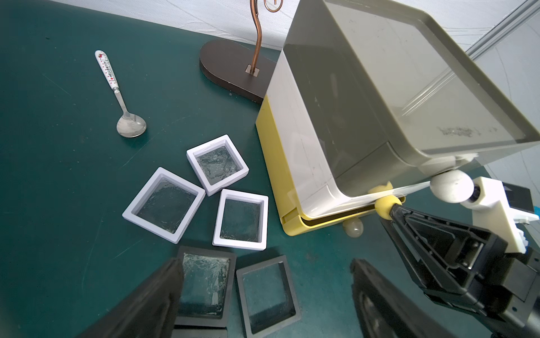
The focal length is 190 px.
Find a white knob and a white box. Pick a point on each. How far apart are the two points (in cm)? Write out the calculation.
White knob: pixel (450, 184), depth ≈ 16.6 cm
White box: pixel (162, 174), depth ≈ 25.2 cm
Gap in the image plane ≈ 30.2 cm
Depth gap = 25.2 - 16.6 = 8.6 cm
Straight-line distance = sqrt(gap in the image plane^2 + depth gap^2) = sqrt(30.2^2 + 8.6^2) = 31.4 cm
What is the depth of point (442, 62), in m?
0.21
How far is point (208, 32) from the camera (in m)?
0.44
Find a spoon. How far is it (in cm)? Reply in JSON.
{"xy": [130, 126], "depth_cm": 26.9}
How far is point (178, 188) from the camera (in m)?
0.26
